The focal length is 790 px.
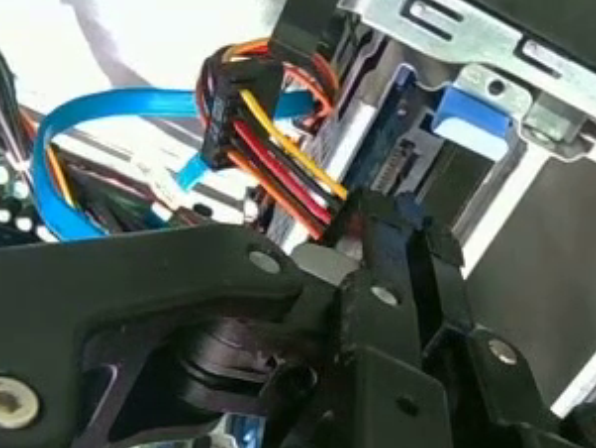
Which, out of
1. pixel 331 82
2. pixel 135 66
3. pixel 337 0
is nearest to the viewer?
pixel 337 0

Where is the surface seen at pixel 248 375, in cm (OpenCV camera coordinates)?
(-0.7, 2.2, 11.3)

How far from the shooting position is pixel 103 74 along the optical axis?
337 millimetres

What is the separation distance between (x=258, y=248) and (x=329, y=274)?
1.8cm

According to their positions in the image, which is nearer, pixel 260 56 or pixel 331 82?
pixel 260 56

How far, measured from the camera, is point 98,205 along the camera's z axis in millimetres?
291

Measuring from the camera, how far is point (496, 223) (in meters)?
0.19

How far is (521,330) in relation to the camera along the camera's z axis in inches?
10.74

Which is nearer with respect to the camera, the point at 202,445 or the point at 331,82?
the point at 331,82

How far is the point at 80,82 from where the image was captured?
33.9 cm

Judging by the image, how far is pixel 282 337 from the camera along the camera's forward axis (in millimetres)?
112

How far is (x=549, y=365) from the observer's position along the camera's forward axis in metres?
0.24

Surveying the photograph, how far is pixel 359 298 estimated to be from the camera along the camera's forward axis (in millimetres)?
117

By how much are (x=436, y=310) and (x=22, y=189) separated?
0.24 metres

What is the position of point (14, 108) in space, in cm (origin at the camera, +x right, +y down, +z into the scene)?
(-9.3, -3.8, 26.7)

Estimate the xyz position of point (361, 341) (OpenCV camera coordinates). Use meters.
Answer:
(0.009, 0.016, 0.105)

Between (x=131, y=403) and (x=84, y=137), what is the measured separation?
0.841 ft

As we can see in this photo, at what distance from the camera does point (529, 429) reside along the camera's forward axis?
0.10 meters

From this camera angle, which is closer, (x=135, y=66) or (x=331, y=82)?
(x=331, y=82)

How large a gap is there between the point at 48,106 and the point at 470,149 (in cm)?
22.2

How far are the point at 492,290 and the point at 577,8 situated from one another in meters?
0.19

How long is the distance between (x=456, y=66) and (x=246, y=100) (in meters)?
0.04

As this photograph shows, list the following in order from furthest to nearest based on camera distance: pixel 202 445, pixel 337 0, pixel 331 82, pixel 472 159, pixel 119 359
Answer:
pixel 202 445, pixel 331 82, pixel 472 159, pixel 337 0, pixel 119 359
